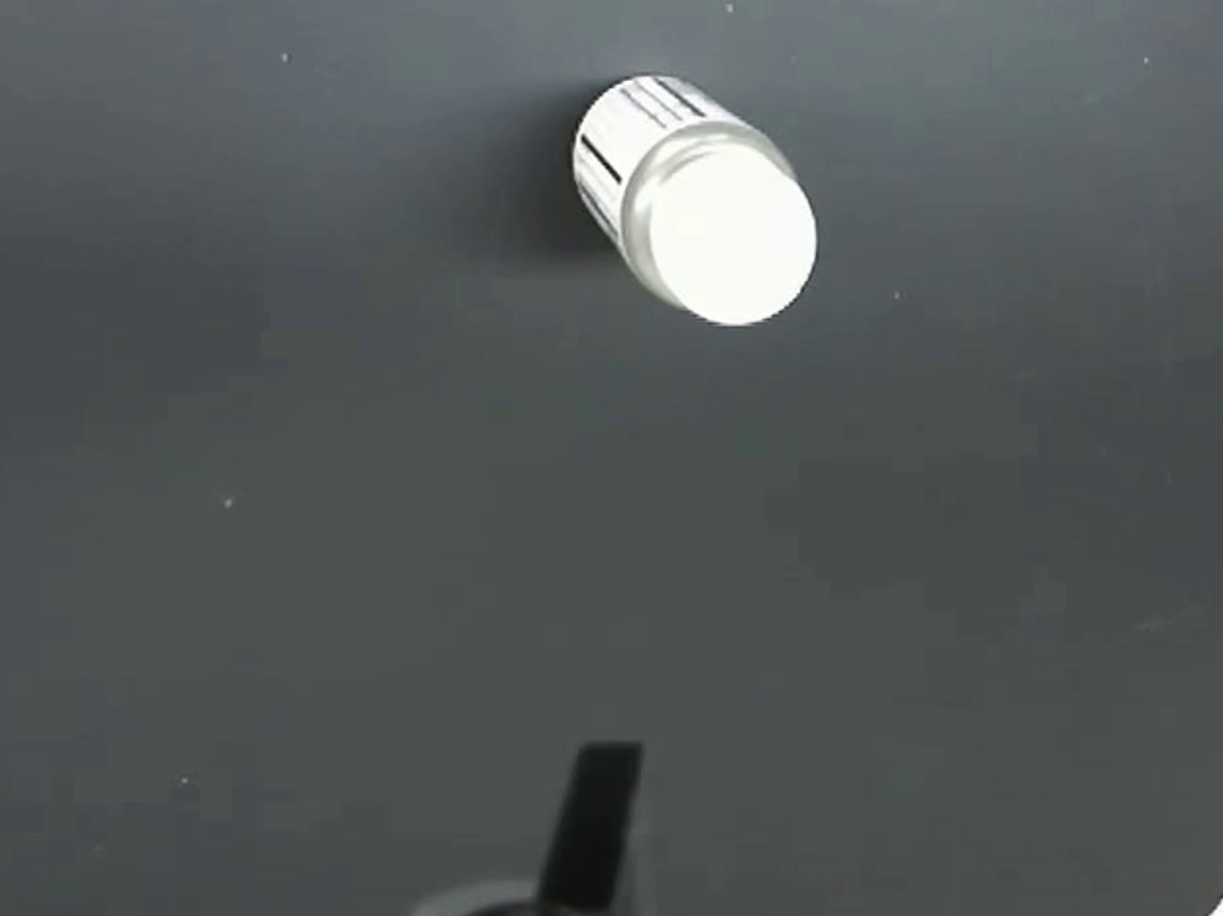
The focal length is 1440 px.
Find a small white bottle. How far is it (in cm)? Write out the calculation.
Location: (683, 179)
Endpoints: (630, 265), (760, 134)
Apparent span = sqrt((760 - 630)^2 + (265 - 134)^2) = 185 px
Actual span: about 4.7 cm
Depth = focal length * actual span / apparent span = 1440 * 4.7 / 185 = 36.6 cm
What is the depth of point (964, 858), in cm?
63.9
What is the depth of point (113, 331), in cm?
43.1
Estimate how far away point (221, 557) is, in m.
0.474
